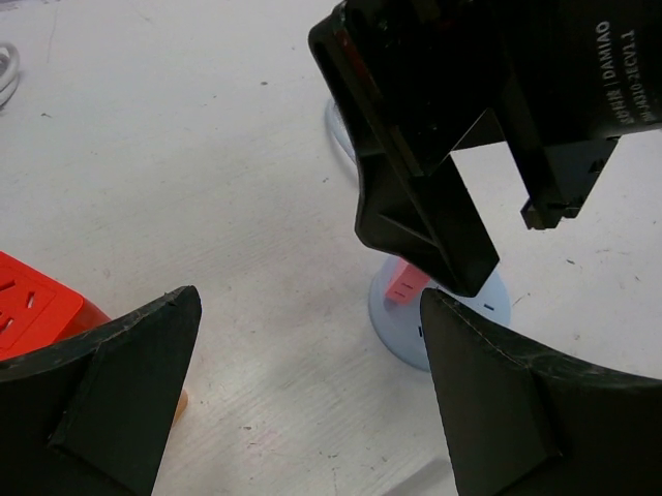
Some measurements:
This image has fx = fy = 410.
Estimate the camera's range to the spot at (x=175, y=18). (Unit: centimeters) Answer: Approximately 46.3 cm.
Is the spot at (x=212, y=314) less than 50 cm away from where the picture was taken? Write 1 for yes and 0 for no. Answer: 1
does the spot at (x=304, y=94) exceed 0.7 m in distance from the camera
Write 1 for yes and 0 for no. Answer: 0
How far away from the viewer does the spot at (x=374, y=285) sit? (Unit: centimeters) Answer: Roughly 31.2 cm.
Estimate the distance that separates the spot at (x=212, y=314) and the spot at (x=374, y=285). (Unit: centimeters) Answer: The distance is about 12.3 cm.
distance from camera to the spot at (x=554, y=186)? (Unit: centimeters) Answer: It's roughly 12.5 cm from the lens.
